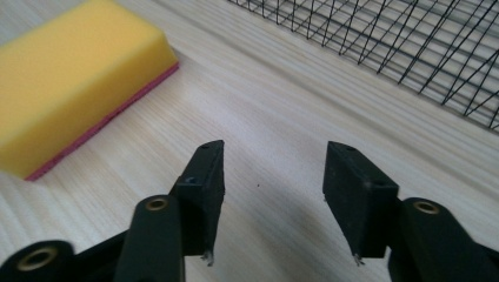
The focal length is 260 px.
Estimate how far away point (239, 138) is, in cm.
14.5
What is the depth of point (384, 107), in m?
0.149
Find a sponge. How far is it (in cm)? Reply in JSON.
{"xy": [87, 62], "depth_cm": 13.8}
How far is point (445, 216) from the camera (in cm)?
6.0
